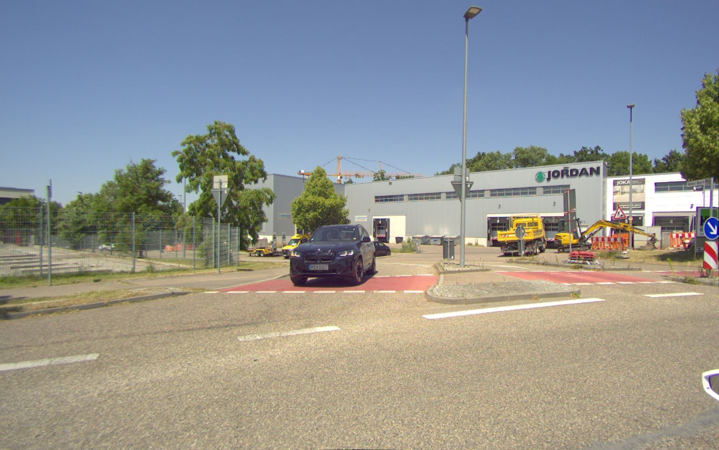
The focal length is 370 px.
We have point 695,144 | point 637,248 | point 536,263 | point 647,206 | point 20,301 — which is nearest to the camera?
point 20,301

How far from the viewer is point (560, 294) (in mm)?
7767

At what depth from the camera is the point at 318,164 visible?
40166 millimetres

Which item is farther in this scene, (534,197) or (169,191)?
(534,197)

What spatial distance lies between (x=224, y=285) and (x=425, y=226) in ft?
185

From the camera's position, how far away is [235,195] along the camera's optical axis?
965 inches

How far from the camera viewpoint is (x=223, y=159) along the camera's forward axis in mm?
24346

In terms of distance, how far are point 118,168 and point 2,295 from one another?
98.0ft

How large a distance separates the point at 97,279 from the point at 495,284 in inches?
403

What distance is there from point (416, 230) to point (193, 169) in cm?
4487

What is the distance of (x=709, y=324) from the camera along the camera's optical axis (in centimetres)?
562

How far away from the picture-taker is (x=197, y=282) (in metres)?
9.45

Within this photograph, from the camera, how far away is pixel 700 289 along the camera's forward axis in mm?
8551

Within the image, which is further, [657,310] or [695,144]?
[695,144]

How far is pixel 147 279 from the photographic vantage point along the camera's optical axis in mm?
9957

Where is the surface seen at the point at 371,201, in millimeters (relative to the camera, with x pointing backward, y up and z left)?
(-71230, 4766, -1810)

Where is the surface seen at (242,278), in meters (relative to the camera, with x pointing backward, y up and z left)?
(-11.10, -1.45, 3.61)

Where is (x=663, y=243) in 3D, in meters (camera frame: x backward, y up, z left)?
(-23.92, -1.02, -19.52)

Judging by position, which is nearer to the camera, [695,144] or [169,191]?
[695,144]

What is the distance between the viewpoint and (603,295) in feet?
25.3

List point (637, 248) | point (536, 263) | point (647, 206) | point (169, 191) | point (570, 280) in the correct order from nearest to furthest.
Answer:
point (570, 280) → point (536, 263) → point (637, 248) → point (169, 191) → point (647, 206)

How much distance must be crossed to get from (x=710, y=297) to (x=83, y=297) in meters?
12.4

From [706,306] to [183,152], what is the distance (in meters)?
25.5
